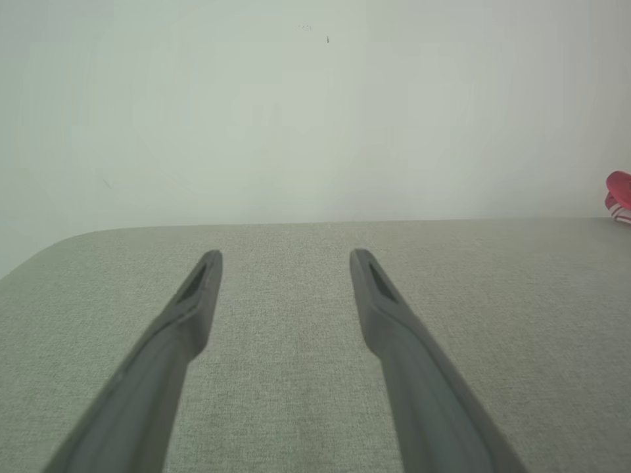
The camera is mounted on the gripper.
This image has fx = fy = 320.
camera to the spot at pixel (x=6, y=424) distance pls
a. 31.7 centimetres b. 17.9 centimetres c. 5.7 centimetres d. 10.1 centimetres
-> b
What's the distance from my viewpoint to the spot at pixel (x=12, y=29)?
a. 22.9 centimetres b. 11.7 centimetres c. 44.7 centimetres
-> c
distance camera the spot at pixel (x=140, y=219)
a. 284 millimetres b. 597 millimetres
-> b
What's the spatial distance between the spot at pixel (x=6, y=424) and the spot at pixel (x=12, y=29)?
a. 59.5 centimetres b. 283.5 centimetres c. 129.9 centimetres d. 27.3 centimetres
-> a
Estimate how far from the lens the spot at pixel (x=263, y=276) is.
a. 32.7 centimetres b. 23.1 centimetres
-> a
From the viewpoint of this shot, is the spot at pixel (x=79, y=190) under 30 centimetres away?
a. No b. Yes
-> a
